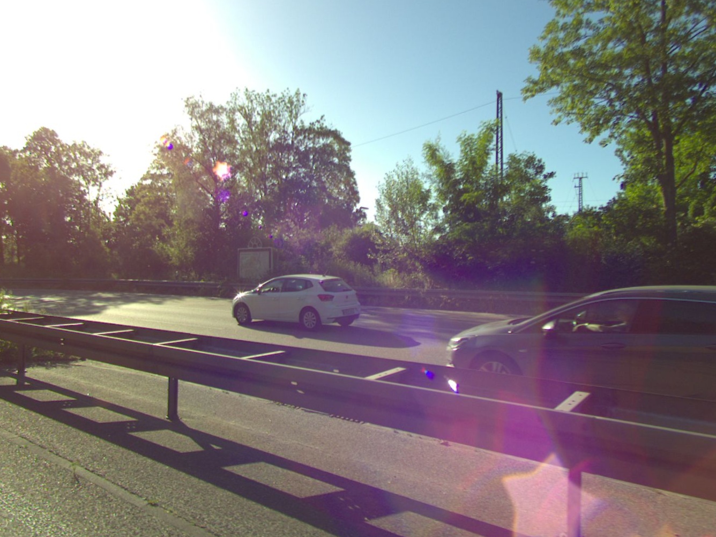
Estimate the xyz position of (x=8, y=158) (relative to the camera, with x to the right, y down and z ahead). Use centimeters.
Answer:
(-3919, -1203, 5566)

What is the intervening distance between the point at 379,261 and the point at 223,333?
12479 millimetres

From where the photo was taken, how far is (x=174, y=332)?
13936 mm

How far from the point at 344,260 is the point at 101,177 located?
37838 mm

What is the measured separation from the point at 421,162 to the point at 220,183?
1625 cm

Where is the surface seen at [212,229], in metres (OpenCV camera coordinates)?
(-9.01, -2.33, 32.36)

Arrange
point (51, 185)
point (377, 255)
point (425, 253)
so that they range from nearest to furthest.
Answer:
point (425, 253) → point (377, 255) → point (51, 185)

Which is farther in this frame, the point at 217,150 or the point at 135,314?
the point at 217,150

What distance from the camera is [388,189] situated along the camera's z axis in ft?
76.1

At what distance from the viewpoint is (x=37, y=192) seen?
1828 inches

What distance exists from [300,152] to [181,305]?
86.7 feet

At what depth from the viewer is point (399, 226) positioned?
22.6 meters

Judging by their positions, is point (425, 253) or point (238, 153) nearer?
point (425, 253)

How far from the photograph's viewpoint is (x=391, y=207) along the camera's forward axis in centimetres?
2319

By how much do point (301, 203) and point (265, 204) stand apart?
4431 millimetres

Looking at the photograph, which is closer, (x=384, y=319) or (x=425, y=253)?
(x=384, y=319)

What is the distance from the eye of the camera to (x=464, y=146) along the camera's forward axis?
21.0m

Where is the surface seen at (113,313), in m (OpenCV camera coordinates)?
(-9.19, 1.66, 19.29)

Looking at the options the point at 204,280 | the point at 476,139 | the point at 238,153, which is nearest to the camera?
the point at 476,139

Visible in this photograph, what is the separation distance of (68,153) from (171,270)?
80.2ft

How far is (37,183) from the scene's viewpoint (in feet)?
157

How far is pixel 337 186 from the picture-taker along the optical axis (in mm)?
47064

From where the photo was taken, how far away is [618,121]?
1621 centimetres
